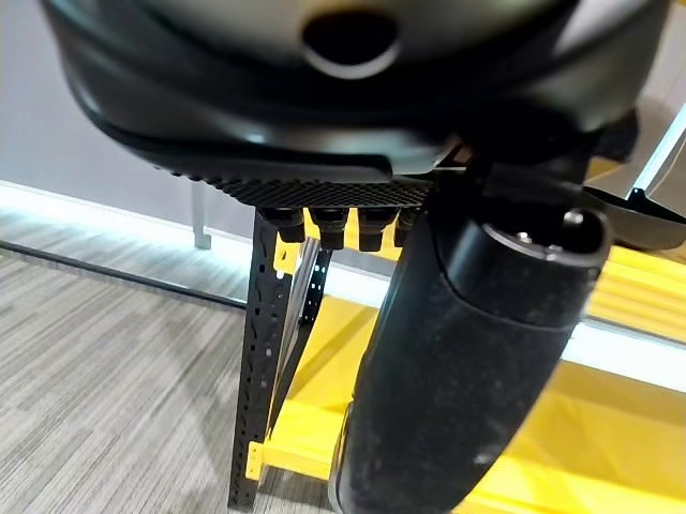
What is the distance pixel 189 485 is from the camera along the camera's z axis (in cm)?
59.6

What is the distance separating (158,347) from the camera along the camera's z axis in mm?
851

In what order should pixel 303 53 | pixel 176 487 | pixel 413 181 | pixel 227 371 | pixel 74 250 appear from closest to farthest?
pixel 303 53 < pixel 413 181 < pixel 176 487 < pixel 227 371 < pixel 74 250

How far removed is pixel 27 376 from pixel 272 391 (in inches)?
25.34

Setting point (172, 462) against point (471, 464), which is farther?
point (172, 462)

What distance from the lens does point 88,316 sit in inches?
35.44

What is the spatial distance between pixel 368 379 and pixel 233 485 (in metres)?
0.661

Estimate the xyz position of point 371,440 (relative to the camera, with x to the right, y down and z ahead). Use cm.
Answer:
(0.3, 3.9, 7.5)

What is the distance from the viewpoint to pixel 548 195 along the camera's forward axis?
2.28 inches

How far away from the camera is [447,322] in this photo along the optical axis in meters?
0.061

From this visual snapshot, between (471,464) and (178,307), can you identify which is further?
(178,307)

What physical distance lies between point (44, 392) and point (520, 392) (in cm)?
97.3

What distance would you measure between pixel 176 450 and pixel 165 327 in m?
0.376

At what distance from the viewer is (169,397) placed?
0.739m

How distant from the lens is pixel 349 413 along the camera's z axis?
85 millimetres

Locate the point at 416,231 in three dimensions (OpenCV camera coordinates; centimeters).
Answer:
(1.2, -0.8, 6.7)

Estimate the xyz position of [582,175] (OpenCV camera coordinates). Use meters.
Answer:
(0.038, -0.016, 0.055)

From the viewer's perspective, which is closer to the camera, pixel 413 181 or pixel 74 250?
pixel 413 181

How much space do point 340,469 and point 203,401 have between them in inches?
31.02

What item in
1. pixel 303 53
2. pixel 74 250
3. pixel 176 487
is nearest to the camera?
pixel 303 53

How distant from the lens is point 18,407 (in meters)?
0.654

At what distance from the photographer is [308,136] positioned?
0.169ft

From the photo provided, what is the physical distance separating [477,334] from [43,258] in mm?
1513
